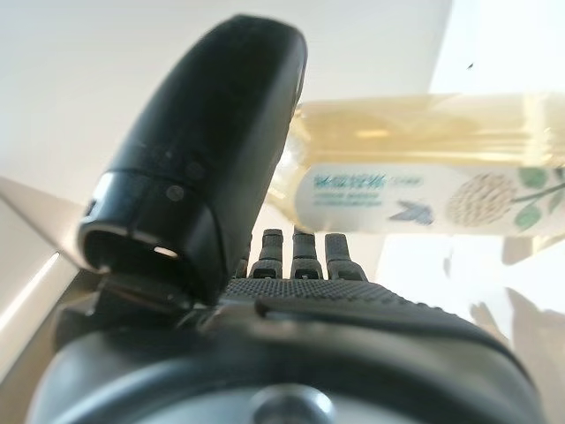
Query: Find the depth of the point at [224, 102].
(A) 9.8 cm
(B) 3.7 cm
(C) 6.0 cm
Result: (C) 6.0 cm
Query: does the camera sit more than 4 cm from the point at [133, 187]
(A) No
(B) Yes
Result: (B) Yes
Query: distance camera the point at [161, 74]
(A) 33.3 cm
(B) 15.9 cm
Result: (A) 33.3 cm
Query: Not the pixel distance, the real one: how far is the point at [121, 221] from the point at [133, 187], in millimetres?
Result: 7 mm
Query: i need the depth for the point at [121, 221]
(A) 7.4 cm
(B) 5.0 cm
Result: (B) 5.0 cm
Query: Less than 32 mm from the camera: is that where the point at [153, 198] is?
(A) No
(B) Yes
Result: (A) No
